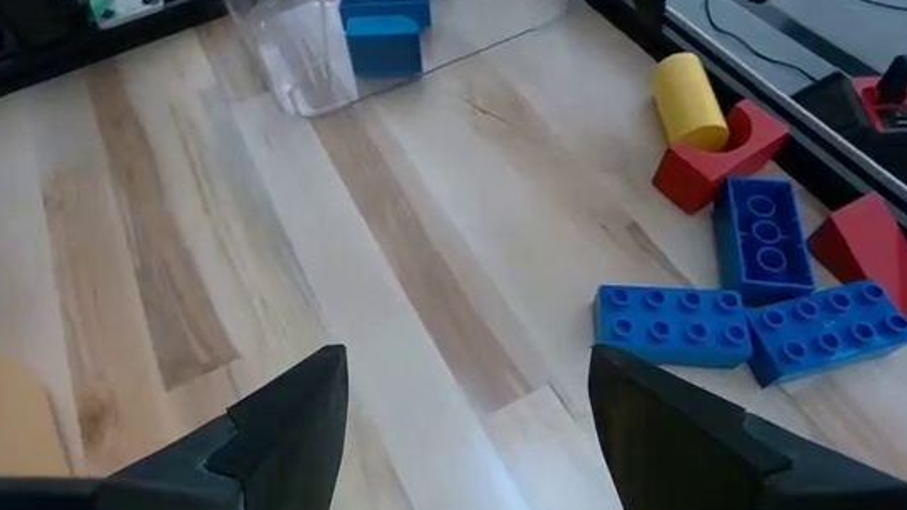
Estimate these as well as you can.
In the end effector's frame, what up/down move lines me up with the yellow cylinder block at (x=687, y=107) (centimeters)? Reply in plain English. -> In the gripper's own frame, the vertical correction needed to align with the yellow cylinder block at (x=687, y=107) is 3.9 centimeters up.
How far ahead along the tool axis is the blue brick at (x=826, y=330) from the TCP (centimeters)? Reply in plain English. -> The fingertips would draw level with the blue brick at (x=826, y=330) after a forward move of 11.7 centimeters.
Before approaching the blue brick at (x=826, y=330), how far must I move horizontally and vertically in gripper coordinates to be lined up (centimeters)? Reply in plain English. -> The in-plane displacement from the gripper axis to the blue brick at (x=826, y=330) amounts to 17.0 centimeters right and 4.9 centimeters down.
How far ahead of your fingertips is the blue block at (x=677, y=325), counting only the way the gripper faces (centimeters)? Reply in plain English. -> The forward distance from the fingertips along the gripper's axis to the blue block at (x=677, y=325) is 12.5 centimeters.
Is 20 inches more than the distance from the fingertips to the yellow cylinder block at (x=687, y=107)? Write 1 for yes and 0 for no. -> 1
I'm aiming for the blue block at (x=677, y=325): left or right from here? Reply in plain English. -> Relative to my fingers, the blue block at (x=677, y=325) is on my right.
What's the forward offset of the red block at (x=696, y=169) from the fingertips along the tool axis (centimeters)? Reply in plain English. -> Moving straight along its axis, the tool tip reaches the level of the red block at (x=696, y=169) after 18.2 centimeters.
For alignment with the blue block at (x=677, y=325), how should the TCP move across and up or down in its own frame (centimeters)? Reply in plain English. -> The in-plane displacement from the gripper axis to the blue block at (x=677, y=325) amounts to 10.8 centimeters right and 5.1 centimeters down.
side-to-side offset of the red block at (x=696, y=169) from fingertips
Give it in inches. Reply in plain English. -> The side-to-side move that centers the gripper on the red block at (x=696, y=169) is 5.2 inches right.
